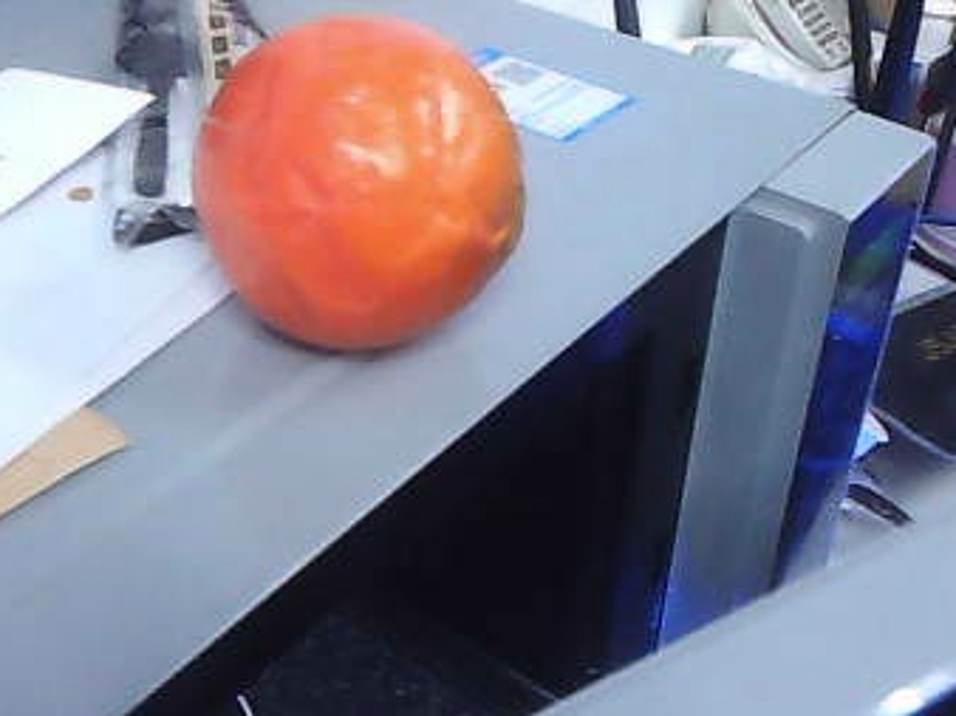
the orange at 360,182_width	73mm
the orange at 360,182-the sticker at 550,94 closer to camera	The orange
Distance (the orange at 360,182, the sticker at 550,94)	182mm
